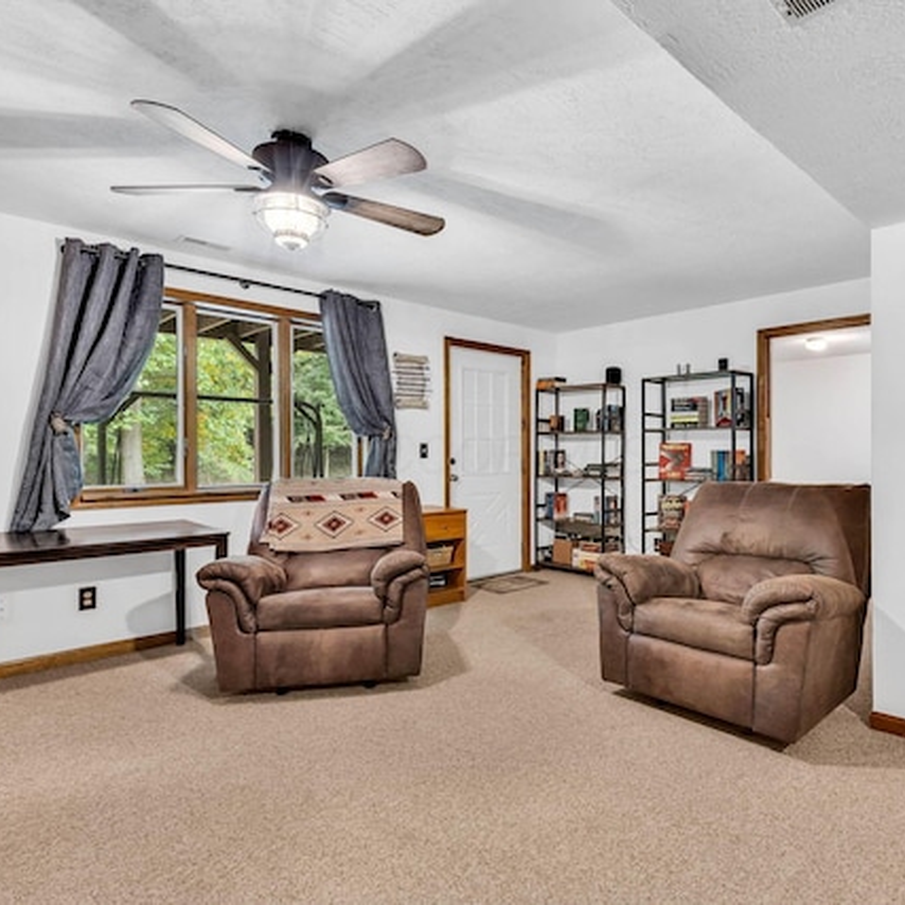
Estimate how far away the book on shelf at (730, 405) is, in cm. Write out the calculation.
Edge pixels: (734, 386), (734, 427)
Actual size: about 31.4 cm
Size in pixels = 427 - 386 = 41 px
Focal length: about 640 px
Depth = focal length * actual size / size in pixels = 640 * 31.4 / 41 = 490.1 cm
